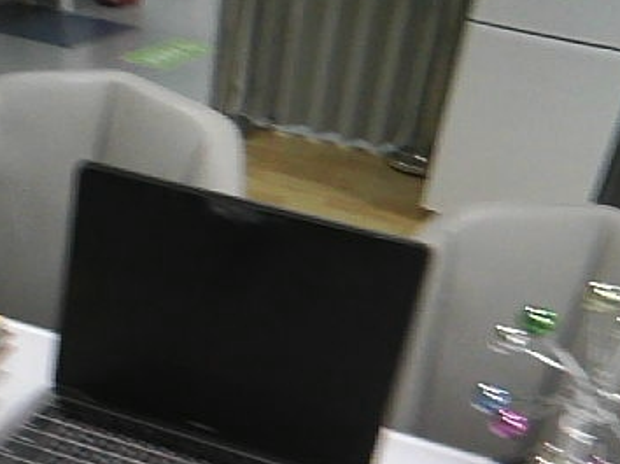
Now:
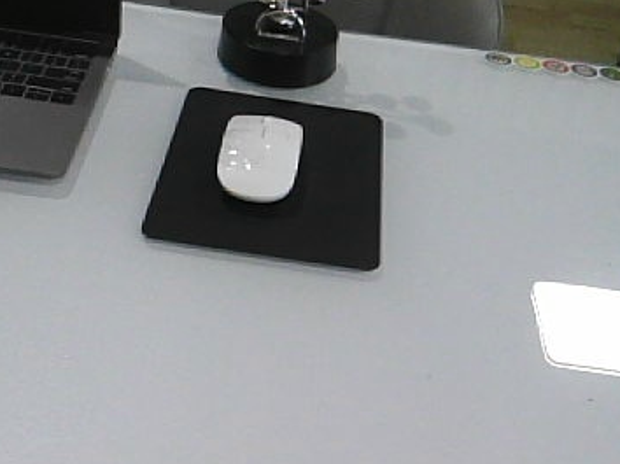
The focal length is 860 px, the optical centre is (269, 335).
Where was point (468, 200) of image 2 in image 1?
out of view
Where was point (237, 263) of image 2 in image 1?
out of view
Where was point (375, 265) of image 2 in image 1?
out of view
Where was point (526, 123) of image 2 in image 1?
out of view
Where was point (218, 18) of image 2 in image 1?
out of view
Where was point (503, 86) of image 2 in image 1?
out of view
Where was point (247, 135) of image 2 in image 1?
out of view
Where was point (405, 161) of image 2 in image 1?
out of view
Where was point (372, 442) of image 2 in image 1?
out of view
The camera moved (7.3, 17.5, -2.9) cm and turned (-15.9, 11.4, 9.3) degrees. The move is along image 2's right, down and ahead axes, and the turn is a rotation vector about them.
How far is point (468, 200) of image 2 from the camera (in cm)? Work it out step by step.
In image 1: out of view, so can't triangulate
Depth ≈ 65.4 cm
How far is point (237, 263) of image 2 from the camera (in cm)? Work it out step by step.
In image 1: out of view, so can't triangulate
Depth ≈ 57.1 cm
